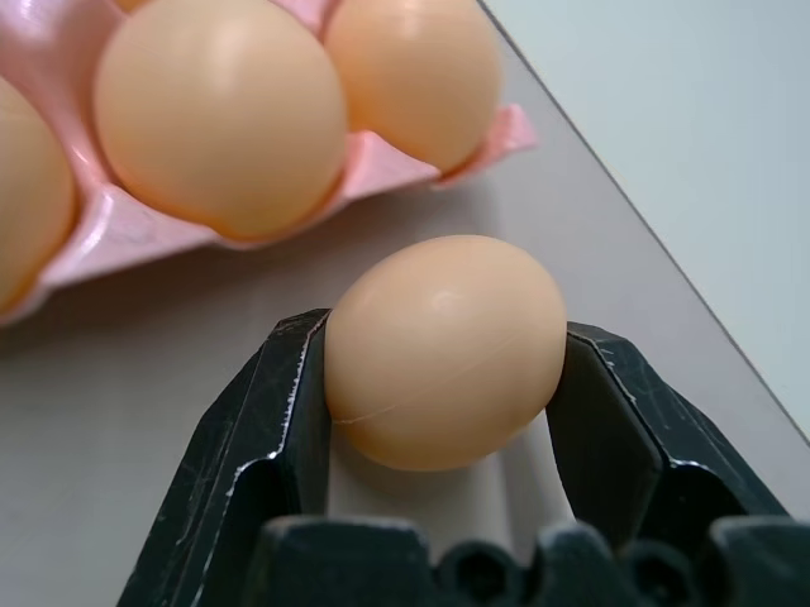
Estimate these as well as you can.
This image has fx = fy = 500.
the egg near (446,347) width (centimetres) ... 4
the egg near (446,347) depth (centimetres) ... 8
